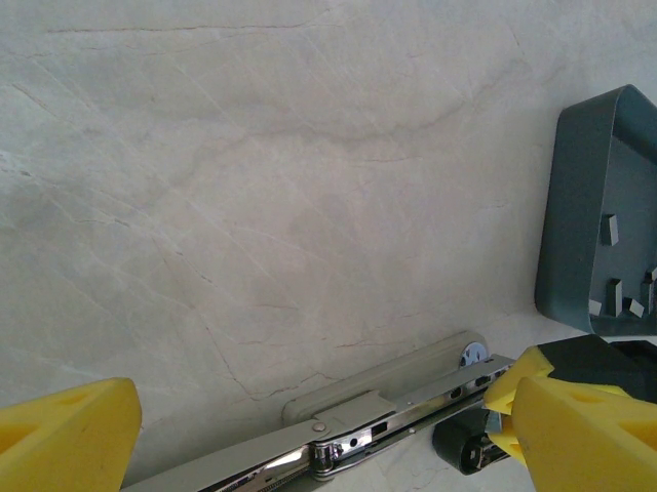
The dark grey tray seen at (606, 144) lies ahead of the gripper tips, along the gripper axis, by 21.5 cm.
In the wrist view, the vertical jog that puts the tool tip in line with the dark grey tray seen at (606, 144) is 1.5 cm up.
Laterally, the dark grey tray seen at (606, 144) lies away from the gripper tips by 19.8 cm to the right.
